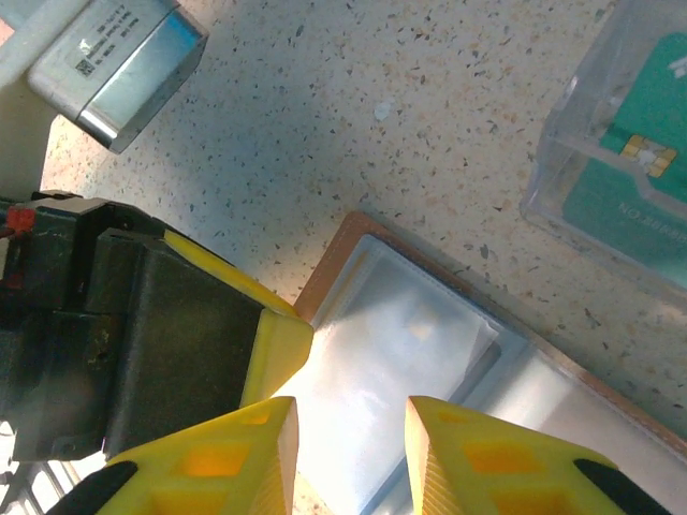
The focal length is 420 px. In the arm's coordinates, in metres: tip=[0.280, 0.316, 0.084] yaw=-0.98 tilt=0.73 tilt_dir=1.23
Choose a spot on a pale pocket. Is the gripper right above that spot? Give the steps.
Pale pocket: at (397, 355)
Spot straight below the gripper: (431, 377)
Offset right in the image ~ -0.012 m
Offset up in the image ~ 0.007 m
Image right, in the arm's axes = (cos(yaw), sin(yaw)) = (cos(-0.98), sin(-0.98)) = (0.557, -0.830)
Image up, in the arm's axes = (-sin(yaw), cos(yaw)) = (0.830, 0.557)
Move = offset right * image right + offset up * image up = -0.012 * (0.557, -0.830) + 0.007 * (0.830, 0.557) = (-0.001, 0.014) m
Goal = tip + move = (0.280, 0.316) + (-0.001, 0.014) = (0.279, 0.330) m
Distance to move = sqrt((-0.001)**2 + 0.014**2) = 0.014 m
Lined up (within 0.02 m)? 0.014 < 0.02, so yes
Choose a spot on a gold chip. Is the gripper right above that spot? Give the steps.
Gold chip: at (648, 157)
Spot straight below the gripper: (431, 377)
Offset right in the image ~ 0.064 m
Offset up in the image ~ 0.062 m
Image right, in the arm's axes = (cos(yaw), sin(yaw)) = (cos(-0.98), sin(-0.98)) = (0.557, -0.830)
Image up, in the arm's axes = (-sin(yaw), cos(yaw)) = (0.830, 0.557)
Move = offset right * image right + offset up * image up = 0.064 * (0.557, -0.830) + 0.062 * (0.830, 0.557) = (0.087, -0.019) m
Goal = tip + move = (0.280, 0.316) + (0.087, -0.019) = (0.367, 0.297) m
Distance to move = sqrt(0.087**2 + (-0.019)**2) = 0.089 m
Lined up (within 0.02 m)? 0.089 >= 0.02, so no
